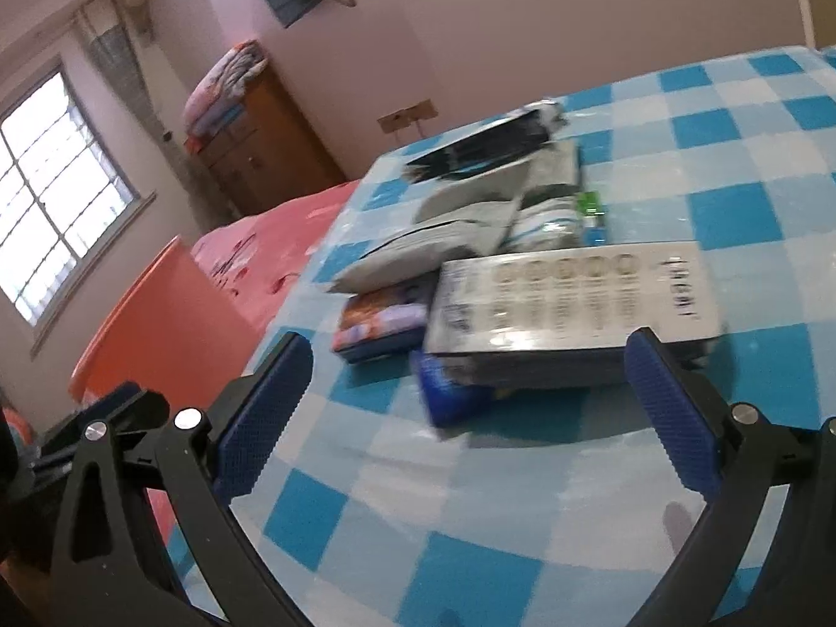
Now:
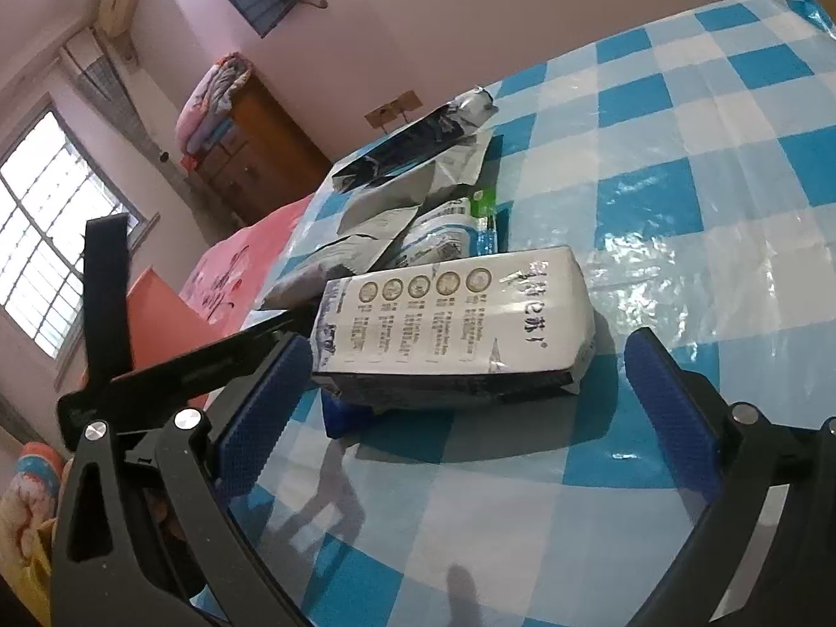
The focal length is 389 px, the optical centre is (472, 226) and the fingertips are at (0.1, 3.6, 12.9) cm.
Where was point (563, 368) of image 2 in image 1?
[715, 337]
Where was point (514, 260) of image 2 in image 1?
[655, 248]
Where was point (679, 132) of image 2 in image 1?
[751, 160]
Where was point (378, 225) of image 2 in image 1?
[477, 214]
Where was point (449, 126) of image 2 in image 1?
[536, 130]
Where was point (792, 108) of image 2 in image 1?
out of view
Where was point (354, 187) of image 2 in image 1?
[428, 178]
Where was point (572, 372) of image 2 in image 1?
[706, 346]
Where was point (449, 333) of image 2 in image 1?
[606, 310]
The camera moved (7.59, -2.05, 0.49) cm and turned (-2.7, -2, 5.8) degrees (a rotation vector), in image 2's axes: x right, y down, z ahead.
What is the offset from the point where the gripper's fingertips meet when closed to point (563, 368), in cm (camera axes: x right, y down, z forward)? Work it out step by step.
Match in image 1: (715, 337)
Lens distortion: too large to triangulate
Estimated depth ≈ 12.6 cm
Right of the camera ≈ 3.2 cm
Down from the camera ≈ 4.9 cm
Offset = (right, down, depth) - fingertips = (3.2, 4.9, 12.6) - (0.1, 3.6, 12.9) = (3.1, 1.3, -0.3) cm
Would the fingertips close on that exact spot? maybe
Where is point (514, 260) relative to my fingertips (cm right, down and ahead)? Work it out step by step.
Match in image 1: (655, 248)
Lens distortion: too large to triangulate
Estimated depth ≈ 16.4 cm
Right of the camera = (x - centre x) × depth / focal length = (514 - 472) × 16.4 / 389 = 1.8 cm
Down from the camera = (y - centre y) × depth / focal length = (260 - 226) × 16.4 / 389 = 1.4 cm
Offset = (right, down, depth) - fingertips = (1.8, 1.4, 16.4) - (0.1, 3.6, 12.9) = (1.7, -2.2, 3.5) cm
Would the fingertips close on that exact spot? no
